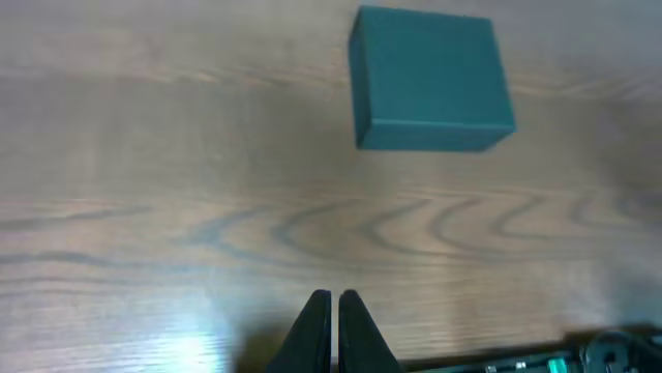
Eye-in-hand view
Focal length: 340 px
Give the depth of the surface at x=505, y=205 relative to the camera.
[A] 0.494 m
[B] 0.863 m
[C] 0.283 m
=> A
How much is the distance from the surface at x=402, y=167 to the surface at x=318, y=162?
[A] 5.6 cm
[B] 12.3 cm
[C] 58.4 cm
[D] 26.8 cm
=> B
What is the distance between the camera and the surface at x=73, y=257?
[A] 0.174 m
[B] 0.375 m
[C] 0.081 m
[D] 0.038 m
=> B
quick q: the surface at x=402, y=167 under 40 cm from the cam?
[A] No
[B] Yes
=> A
